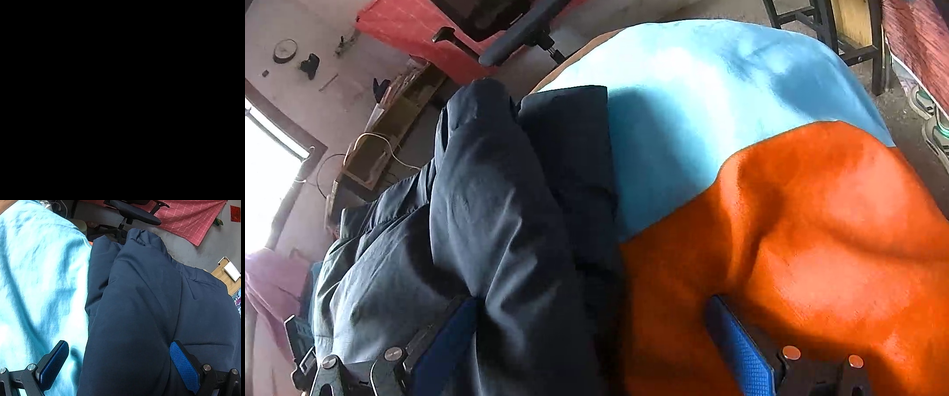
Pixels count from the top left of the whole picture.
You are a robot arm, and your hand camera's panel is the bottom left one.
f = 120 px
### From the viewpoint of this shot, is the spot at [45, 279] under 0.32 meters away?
Yes.

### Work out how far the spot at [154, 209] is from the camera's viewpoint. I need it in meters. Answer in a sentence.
The distance from the camera to the spot at [154, 209] is 1.001 meters.

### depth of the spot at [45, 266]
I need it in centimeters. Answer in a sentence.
The spot at [45, 266] is at a depth of 14.7 centimeters.

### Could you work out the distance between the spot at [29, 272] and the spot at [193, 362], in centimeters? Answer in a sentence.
The direct distance between the spot at [29, 272] and the spot at [193, 362] works out to 21.8 centimeters.

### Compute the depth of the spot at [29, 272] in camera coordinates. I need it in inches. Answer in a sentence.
The distance from the camera to the spot at [29, 272] is 5.3 inches.

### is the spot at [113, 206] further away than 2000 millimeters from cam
No.

